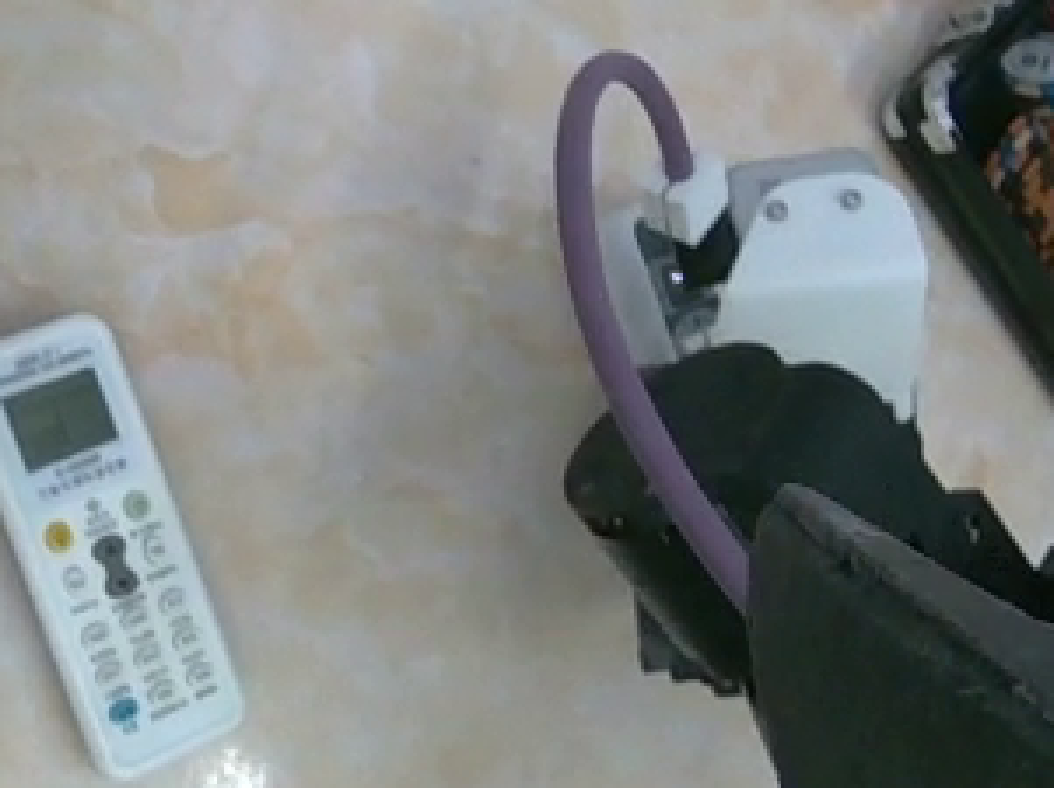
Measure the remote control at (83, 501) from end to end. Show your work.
True size ≈ 12.9 cm
Edges: (22, 334), (177, 754)
Apparent size = √((177 − 22)² + (754 − 334)²) = 448 px
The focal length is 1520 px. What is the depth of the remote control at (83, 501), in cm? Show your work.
Distance from the camera = focal length × true size ÷ apparent size = 1520 × 12.9 ÷ 448 = 43.8 cm
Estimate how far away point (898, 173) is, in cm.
62.3
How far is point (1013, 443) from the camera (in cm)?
63.0
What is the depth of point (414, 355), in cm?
51.4
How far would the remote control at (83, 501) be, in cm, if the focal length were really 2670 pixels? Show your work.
Distance from the camera = focal length × true size ÷ apparent size = 2670 × 12.9 ÷ 448 = 76.9 cm
